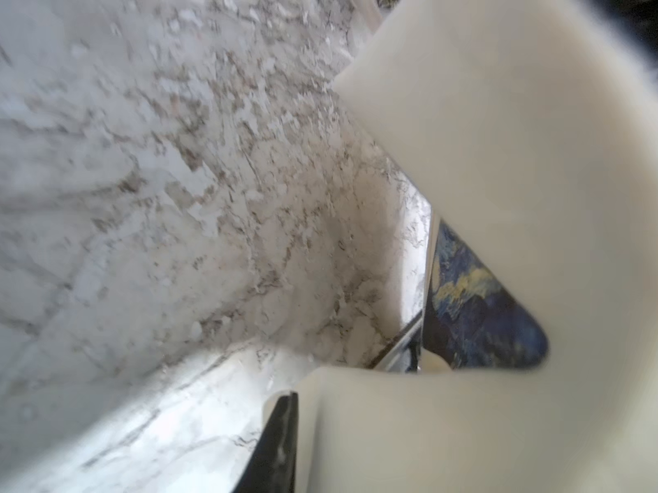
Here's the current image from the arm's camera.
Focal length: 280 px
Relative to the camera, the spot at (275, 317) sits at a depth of 186 millimetres.
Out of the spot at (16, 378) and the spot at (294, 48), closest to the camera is the spot at (16, 378).
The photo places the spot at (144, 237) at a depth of 124 millimetres.
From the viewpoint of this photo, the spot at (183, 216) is 139 millimetres away.
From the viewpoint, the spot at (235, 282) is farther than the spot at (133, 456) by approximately 46 millimetres.
